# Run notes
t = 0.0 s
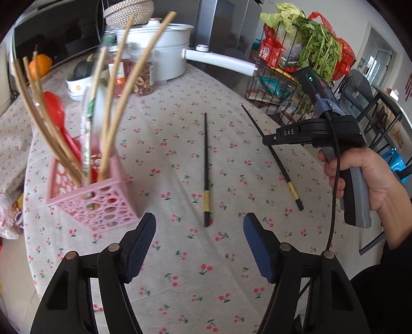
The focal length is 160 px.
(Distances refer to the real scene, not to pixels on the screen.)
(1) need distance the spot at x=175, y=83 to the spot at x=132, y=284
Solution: 48.7 centimetres
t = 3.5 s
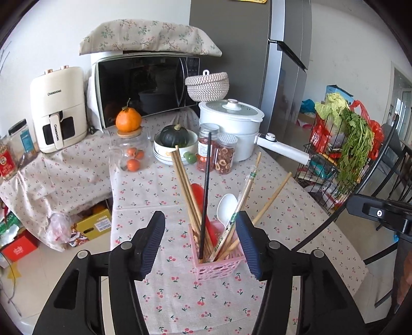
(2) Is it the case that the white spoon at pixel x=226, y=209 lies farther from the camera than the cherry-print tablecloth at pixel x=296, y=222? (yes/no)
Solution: No
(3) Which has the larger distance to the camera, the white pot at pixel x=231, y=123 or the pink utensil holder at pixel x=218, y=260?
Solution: The white pot
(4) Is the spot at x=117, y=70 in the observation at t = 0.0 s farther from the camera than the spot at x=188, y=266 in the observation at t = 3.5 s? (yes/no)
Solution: No
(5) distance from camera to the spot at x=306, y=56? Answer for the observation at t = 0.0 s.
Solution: 25.4 centimetres
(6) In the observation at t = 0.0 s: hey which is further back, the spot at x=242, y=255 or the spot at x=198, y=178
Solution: The spot at x=198, y=178
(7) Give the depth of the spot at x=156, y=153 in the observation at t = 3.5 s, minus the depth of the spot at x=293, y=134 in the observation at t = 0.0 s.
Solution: 33.4 centimetres
